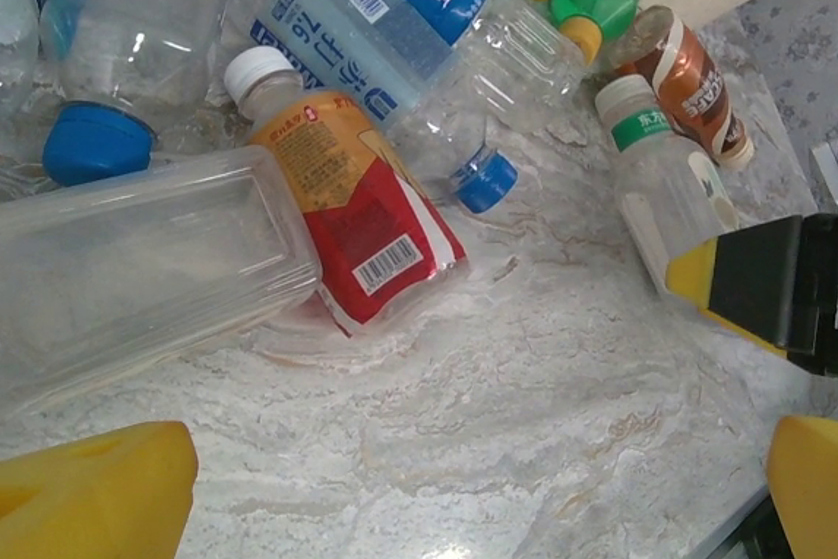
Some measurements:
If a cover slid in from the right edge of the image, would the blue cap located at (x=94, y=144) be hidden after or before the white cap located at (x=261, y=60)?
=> after
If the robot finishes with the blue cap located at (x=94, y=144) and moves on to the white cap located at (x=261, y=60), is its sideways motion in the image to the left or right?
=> right
